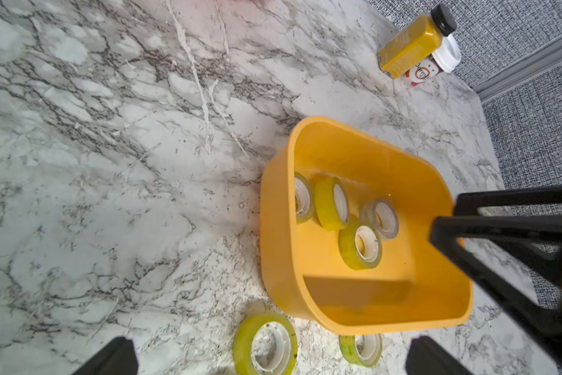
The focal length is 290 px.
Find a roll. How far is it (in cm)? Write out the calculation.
Location: (264, 350)
Endpoints: (233, 344), (296, 355)
Apparent size = sqrt((296 - 233)^2 + (355 - 344)^2) = 64 px
Real size: about 4.8 cm
Distance = focal length * real size / apparent size = 290 * 4.8 / 64 = 21.8 cm
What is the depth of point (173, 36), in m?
0.258
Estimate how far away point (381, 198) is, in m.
0.350
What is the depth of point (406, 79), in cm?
49.1
